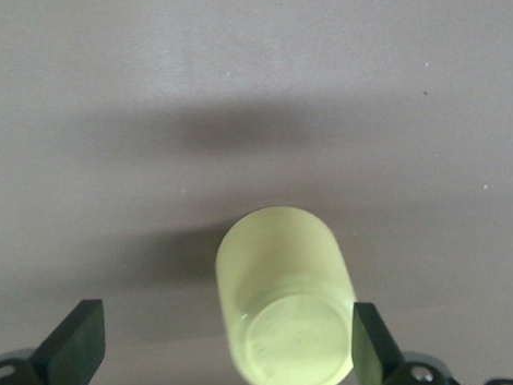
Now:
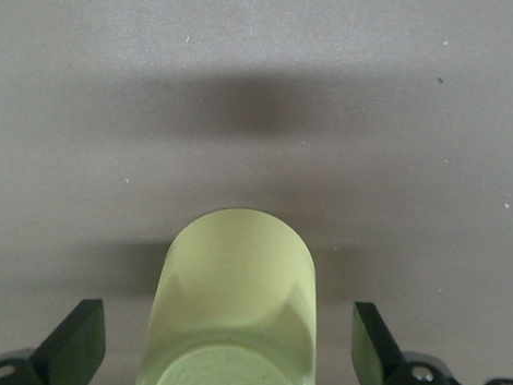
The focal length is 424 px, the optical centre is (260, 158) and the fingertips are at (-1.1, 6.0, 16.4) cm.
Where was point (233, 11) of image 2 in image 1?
[262, 50]
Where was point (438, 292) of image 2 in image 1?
[438, 261]
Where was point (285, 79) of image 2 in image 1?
[305, 100]
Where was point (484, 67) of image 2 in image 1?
[457, 80]
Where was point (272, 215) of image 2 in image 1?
[301, 208]
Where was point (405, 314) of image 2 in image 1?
[414, 281]
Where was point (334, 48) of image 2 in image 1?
[342, 74]
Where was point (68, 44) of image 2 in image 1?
[131, 83]
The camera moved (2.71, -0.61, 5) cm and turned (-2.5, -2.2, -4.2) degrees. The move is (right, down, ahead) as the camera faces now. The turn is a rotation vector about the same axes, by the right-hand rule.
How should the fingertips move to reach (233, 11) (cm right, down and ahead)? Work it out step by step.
Match in image 1: (262, 50)
Lens distortion: small
Without the rotation = (262, 50) rotated by (2.5, 2.2, 4.2) degrees = (287, 31)
Shift in x = 287 - 233 = 54 px
Pixels from centre = 287 - 260 = 27 px
Depth = (focal length * move right - pixels from centre * move ahead) / shift = (424 * 2.71 - 27 * 5) / 54 = (1149.04 - 135) / 54 = 1014.04 / 54 = 18.8 cm
Right of the camera = (x - centre x) * depth / focal length = (233 - 260) * 18.8 / 424 = -1.2 cm
Down from the camera = (y - centre y) * depth / focal length = (11 - 158) * 18.8 / 424 = -6.5 cm
Offset = (right, down, depth) - fingertips = (-1.2, -6.5, 18.8) - (-1.1, 6.0, 16.4) = (-0.1, -12.5, 2.4) cm
Between the fingers? no
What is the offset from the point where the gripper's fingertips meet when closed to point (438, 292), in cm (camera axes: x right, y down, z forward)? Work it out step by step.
Match in image 1: (438, 261)
Lens distortion: small
Without the rotation = (438, 261) rotated by (2.5, 2.2, 4.2) degrees = (448, 257)
Shift in y = 257 - 292 = -35 px
Pixels from centre = 257 - 158 = 99 px
Depth = (focal length * move down - pixels from centre * move ahead) / shift = (424 * (-0.61) - 99 * 5) / (-35) = (-258.64 - 495) / (-35) = -753.64 / (-35) = 21.5 cm
Right of the camera = (x - centre x) * depth / focal length = (438 - 260) * 21.5 / 424 = 9.0 cm
Down from the camera = (y - centre y) * depth / focal length = (292 - 158) * 21.5 / 424 = 6.8 cm
Offset = (right, down, depth) - fingertips = (9.0, 6.8, 21.5) - (-1.1, 6.0, 16.4) = (10.1, 0.8, 5.1) cm
Between the fingers? no
